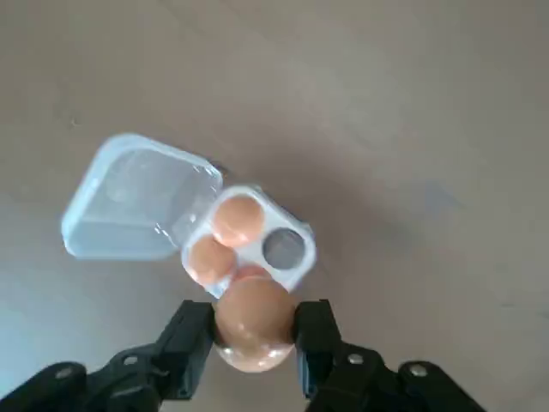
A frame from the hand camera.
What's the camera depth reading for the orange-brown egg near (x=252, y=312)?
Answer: 12.7 centimetres
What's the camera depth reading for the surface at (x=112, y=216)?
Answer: 26.9 centimetres
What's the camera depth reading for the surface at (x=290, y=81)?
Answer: 29.6 centimetres
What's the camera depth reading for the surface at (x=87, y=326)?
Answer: 38.5 centimetres
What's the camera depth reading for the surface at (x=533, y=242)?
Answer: 29.2 centimetres
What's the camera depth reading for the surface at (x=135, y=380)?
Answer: 9.1 centimetres
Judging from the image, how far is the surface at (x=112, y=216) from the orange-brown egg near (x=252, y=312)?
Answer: 19.2 centimetres
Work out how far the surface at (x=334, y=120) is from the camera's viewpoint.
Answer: 29.7 centimetres
